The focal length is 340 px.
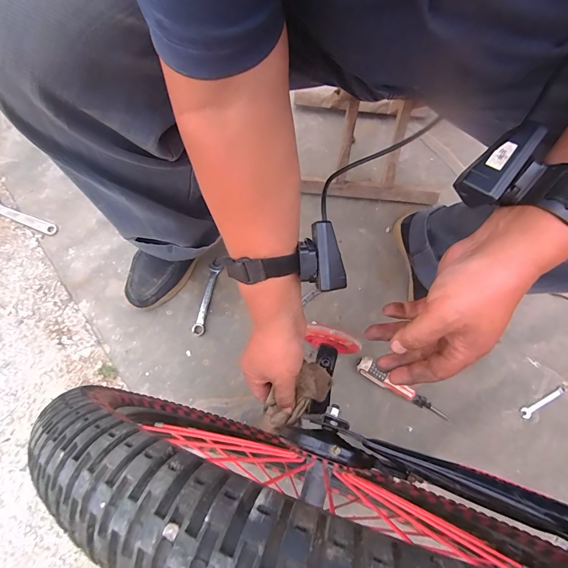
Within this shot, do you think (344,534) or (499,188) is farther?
(499,188)

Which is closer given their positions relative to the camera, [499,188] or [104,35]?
[104,35]

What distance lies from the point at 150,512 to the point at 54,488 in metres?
0.065

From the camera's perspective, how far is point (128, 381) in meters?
0.612

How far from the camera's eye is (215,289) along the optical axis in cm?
66.0

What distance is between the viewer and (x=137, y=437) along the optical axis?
165 mm

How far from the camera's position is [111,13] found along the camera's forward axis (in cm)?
23.2

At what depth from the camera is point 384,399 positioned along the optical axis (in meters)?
0.621

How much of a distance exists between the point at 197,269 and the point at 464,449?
0.592 m

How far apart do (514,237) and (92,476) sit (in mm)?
303

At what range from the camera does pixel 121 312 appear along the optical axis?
0.651m

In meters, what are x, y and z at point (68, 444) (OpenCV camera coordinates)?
(-0.110, 0.082, 0.173)

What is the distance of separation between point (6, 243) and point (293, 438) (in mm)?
718

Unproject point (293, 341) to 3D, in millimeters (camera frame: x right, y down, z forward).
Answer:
(10, 62, 369)

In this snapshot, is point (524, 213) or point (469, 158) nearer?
point (524, 213)

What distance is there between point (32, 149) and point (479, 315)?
2.906 feet

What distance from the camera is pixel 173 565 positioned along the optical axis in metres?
0.122

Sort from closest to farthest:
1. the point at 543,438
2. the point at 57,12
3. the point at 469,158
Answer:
the point at 57,12 < the point at 543,438 < the point at 469,158

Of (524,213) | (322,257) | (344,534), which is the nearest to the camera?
(344,534)

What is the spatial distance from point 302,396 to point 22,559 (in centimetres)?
53.7

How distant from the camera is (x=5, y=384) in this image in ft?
1.988

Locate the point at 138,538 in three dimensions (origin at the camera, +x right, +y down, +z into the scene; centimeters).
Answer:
(-5.5, 9.7, 12.9)

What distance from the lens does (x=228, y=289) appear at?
666 millimetres
